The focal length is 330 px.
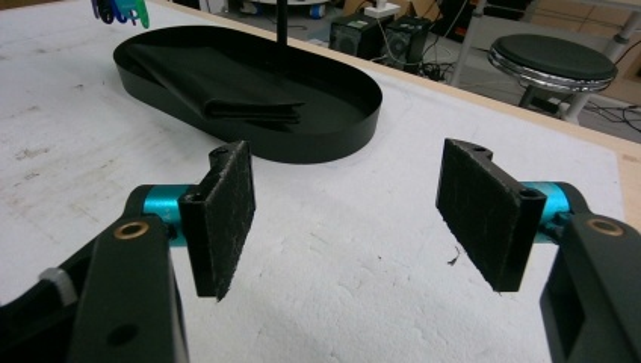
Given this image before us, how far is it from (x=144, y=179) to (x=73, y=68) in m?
0.231

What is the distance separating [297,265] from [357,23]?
1582mm

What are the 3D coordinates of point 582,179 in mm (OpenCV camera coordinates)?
(228, -1, 283)

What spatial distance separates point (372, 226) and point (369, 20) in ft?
5.291

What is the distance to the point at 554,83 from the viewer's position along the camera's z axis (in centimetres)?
83.6

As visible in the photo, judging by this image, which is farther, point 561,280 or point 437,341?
point 437,341

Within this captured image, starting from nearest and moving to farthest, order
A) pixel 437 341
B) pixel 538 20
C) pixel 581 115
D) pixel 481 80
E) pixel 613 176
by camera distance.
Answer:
pixel 437 341
pixel 613 176
pixel 538 20
pixel 581 115
pixel 481 80

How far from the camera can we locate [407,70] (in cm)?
170.4

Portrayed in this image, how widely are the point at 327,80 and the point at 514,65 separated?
2.435ft

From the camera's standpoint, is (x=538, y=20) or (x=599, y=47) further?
(x=538, y=20)

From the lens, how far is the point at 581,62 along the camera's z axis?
85.7 cm

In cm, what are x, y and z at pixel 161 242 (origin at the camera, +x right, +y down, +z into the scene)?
(-3.2, 1.2, 6.6)

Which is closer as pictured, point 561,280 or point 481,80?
point 561,280

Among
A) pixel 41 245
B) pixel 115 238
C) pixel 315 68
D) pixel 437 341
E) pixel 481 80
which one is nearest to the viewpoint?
pixel 115 238

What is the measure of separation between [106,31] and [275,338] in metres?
0.504

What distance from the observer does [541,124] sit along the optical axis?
1.203 ft

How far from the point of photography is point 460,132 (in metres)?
0.325

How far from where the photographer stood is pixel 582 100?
1.527 meters

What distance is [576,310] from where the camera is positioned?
0.207ft

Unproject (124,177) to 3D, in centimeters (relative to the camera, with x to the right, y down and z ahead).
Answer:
(-14.5, -0.2, 24.2)

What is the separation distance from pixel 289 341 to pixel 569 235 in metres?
0.136

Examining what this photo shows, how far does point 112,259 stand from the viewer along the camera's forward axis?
61mm

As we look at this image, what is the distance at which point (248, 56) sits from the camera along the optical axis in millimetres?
412
